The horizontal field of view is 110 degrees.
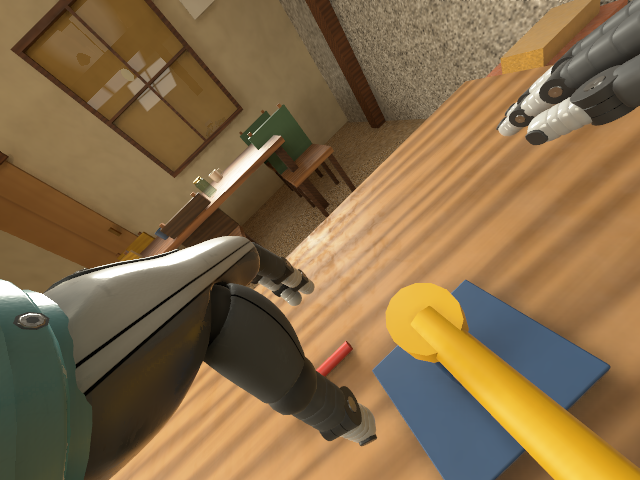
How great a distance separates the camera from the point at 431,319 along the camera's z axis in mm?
148

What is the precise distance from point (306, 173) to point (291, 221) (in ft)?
2.697

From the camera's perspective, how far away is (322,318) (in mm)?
417

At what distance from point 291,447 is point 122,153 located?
11.512ft

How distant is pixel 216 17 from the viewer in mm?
2487

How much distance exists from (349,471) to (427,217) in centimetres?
38.1

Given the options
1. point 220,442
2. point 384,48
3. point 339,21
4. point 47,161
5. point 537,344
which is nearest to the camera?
point 537,344

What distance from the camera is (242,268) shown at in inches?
4.12

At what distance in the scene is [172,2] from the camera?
2.316 metres

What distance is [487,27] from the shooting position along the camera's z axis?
1.315 metres

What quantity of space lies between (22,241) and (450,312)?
4311 mm

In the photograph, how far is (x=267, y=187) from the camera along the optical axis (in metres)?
3.461

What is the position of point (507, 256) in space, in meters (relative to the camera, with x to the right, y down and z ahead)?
(0.247, 0.022, 0.296)

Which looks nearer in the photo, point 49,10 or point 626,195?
point 626,195

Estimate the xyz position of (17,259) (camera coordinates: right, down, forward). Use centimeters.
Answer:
(-357.4, 23.0, 265.6)

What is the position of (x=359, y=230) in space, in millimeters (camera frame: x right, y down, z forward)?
(88, -21, 503)

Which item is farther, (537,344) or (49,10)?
(49,10)

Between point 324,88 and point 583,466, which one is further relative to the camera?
point 324,88

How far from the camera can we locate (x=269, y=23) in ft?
8.804

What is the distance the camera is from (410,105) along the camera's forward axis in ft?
7.317

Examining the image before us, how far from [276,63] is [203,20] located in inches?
33.10

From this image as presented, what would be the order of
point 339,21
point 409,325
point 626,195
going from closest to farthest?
point 409,325, point 626,195, point 339,21

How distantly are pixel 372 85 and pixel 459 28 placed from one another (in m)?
1.106
